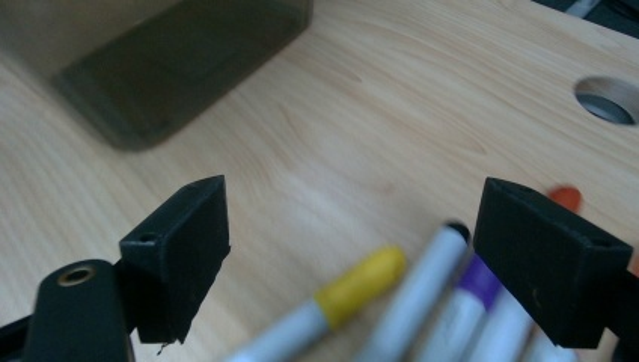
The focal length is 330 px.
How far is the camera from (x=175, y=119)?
220mm

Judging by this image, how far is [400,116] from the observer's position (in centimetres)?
21.9

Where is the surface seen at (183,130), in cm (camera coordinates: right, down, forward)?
(-8.9, -3.3, 21.5)

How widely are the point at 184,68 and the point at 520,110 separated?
9.61 inches

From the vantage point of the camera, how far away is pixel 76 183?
0.192 metres

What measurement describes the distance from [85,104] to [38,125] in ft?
0.101

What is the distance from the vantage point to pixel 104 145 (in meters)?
0.208

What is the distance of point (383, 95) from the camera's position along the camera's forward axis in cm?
23.0

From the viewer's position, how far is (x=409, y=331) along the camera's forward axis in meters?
0.136

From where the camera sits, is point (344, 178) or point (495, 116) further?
point (495, 116)

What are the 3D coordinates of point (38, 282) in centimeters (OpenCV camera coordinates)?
(-13.8, 5.0, 16.0)

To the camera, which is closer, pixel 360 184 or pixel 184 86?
pixel 360 184

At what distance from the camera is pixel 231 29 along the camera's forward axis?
277mm

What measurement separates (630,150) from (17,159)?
0.380m

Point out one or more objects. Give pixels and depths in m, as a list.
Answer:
- markers [422,300]: 0.142 m

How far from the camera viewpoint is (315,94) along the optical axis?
23.3cm

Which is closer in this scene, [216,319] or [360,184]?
[216,319]

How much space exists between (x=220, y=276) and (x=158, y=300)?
101 millimetres
